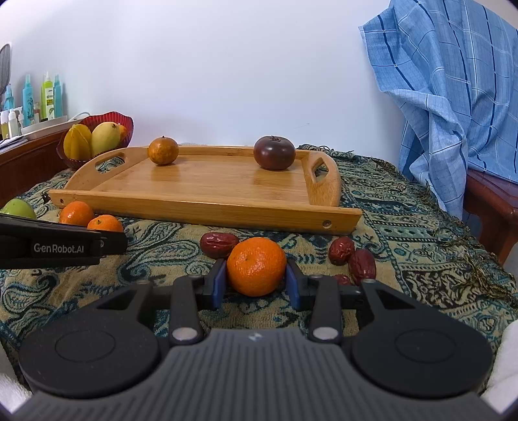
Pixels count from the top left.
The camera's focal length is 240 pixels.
What's the minimum gripper opening that fits around the orange round fruit seen at <256, 263>? Answer in centimeters. Leave out the unit. 3.3
Looking at this photo, is the orange round fruit seen at <256, 263> or the wooden tray seen at <218, 186> farther from where the picture was taken? wooden tray
Need to know the nearer one: the blue checked cloth seen at <450, 108> or the red ribbed bowl seen at <96, 120>. blue checked cloth
